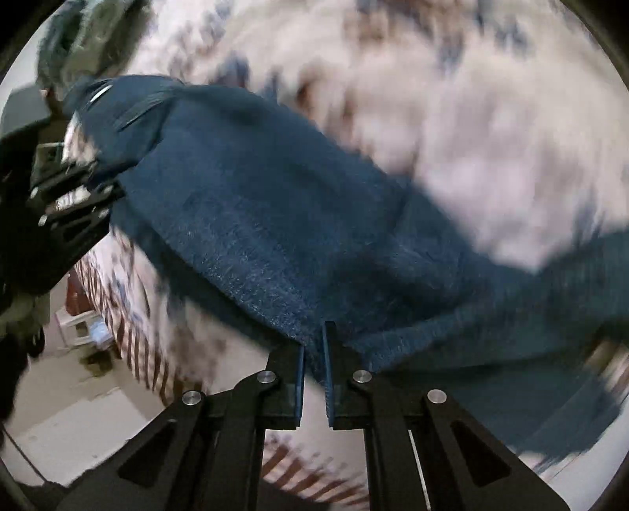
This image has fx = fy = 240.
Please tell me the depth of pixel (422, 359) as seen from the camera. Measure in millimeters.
About 91 mm
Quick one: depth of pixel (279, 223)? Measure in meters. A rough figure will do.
About 0.10 m
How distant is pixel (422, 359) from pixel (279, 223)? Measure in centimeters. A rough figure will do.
About 9 cm
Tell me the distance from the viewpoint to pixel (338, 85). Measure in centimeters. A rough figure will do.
About 8 cm
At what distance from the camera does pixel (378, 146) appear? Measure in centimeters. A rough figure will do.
About 9 cm
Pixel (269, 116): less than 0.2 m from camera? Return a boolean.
True
